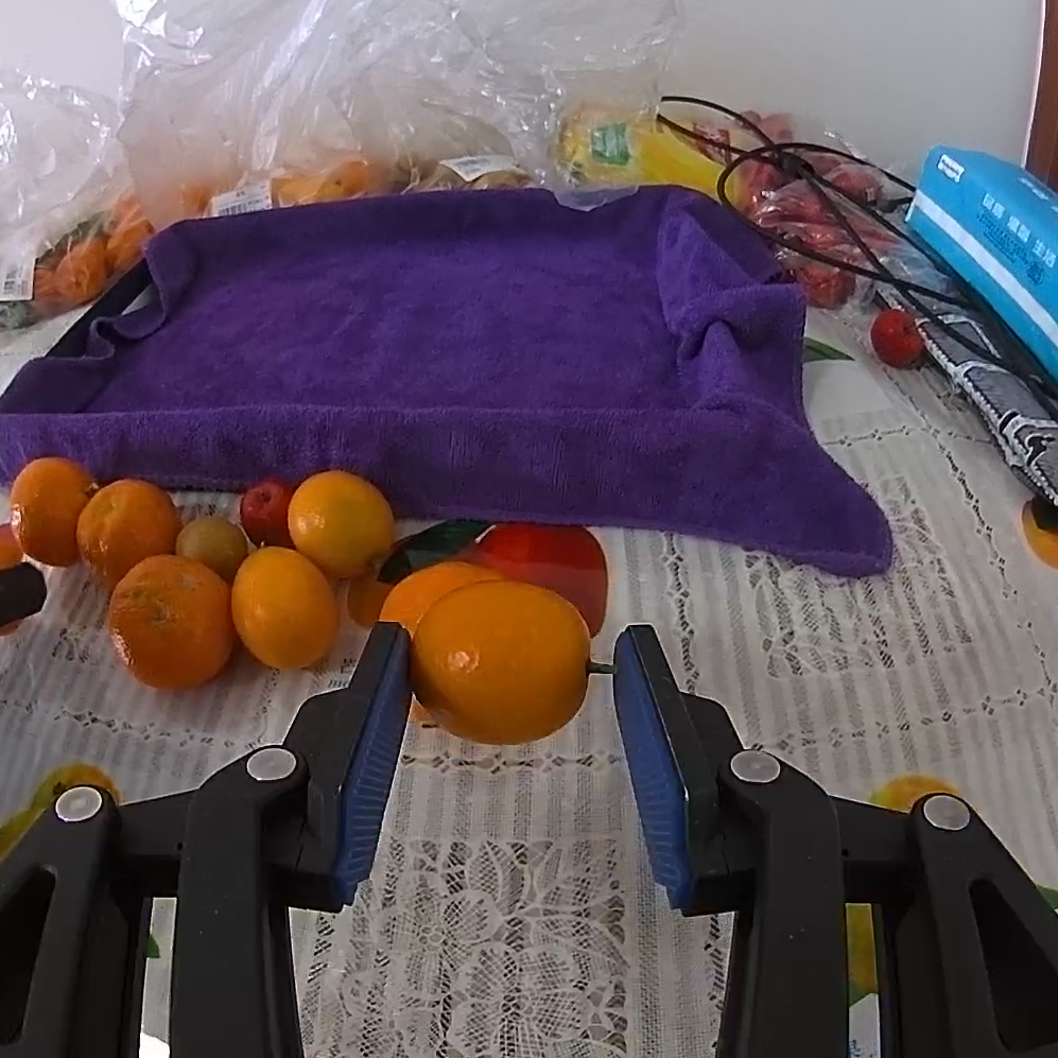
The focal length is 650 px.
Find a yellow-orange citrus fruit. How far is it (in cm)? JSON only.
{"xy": [502, 673], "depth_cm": 10.2}
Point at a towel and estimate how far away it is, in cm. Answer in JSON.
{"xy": [438, 349], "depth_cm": 29.4}
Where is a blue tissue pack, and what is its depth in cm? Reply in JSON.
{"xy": [1043, 275], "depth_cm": 22.4}
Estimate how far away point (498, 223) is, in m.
0.357
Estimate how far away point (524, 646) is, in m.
0.104
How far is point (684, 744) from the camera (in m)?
0.080
